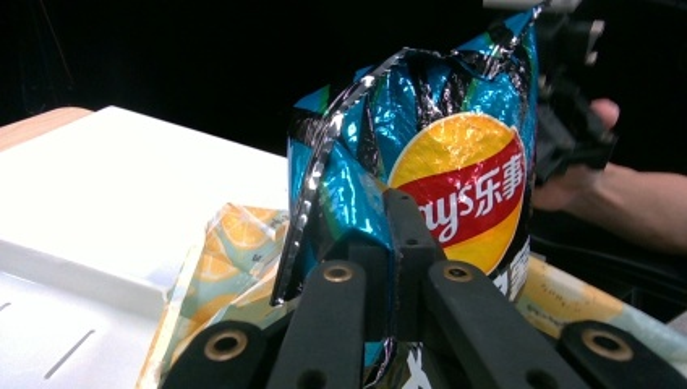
**What's the distance to the surface at 102,161 from the camera position in inches?**
15.8

**What's the distance to the surface at 166,127 from the camera position in inches?**
19.5

**What's the distance to the surface at 626,316 from the camera position in inches?**
6.8

**What's the distance to the surface at 179,177 from the camera position in inches?**
16.1

**What's the distance to the surface at 668,218 from the camera position in inches?**
14.0

**What's the distance to the surface at 394,333 from the camera position in inches?**
3.2

**what is distance of the surface at 585,205 to the camera
Report lengths in inches.**
14.1

